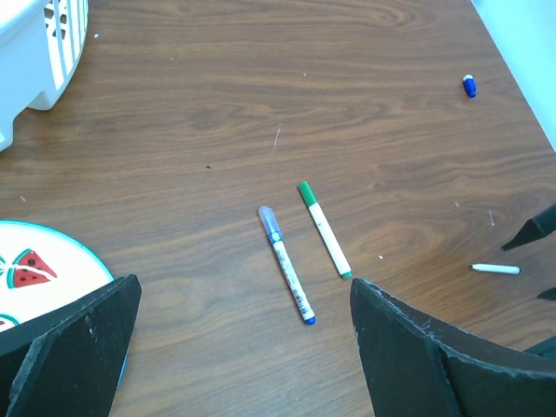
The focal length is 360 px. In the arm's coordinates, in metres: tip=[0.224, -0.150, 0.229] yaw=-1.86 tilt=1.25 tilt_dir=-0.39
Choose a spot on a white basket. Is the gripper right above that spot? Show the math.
White basket: pixel (16, 64)
Where the gripper would land: (185, 337)
Offset right in the image ≈ -0.154 m
Offset up in the image ≈ 0.185 m
Image right, in the arm's axes = (cos(yaw), sin(yaw)) = (cos(-1.86), sin(-1.86)) = (-0.285, -0.958)
Image up, in the arm's axes = (-sin(yaw), cos(yaw)) = (0.958, -0.285)
Move = offset right × image right + offset up × image up = -0.154 × (-0.285, -0.958) + 0.185 × (0.958, -0.285) = (0.221, 0.095) m
Target = tip + move = (0.224, -0.150) + (0.221, 0.095) = (0.445, -0.055) m
Length of the move = √(0.221² + 0.095²) = 0.241 m
Lined up (within 0.02 m)? 0.241 ≥ 0.02, so no
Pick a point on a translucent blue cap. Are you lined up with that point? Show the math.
Translucent blue cap: pixel (267, 214)
Where the gripper would land: (185, 337)
Offset right in the image ≈ 0.077 m
Offset up in the image ≈ 0.133 m
Image right, in the arm's axes = (cos(yaw), sin(yaw)) = (cos(-1.86), sin(-1.86)) = (-0.285, -0.958)
Image up, in the arm's axes = (-sin(yaw), cos(yaw)) = (0.958, -0.285)
Move = offset right × image right + offset up × image up = 0.077 × (-0.285, -0.958) + 0.133 × (0.958, -0.285) = (0.105, -0.112) m
Target = tip + move = (0.224, -0.150) + (0.105, -0.112) = (0.329, -0.262) m
Length of the move = √(0.105² + (-0.112)²) = 0.154 m
Lined up (within 0.02 m)? 0.154 ≥ 0.02, so no
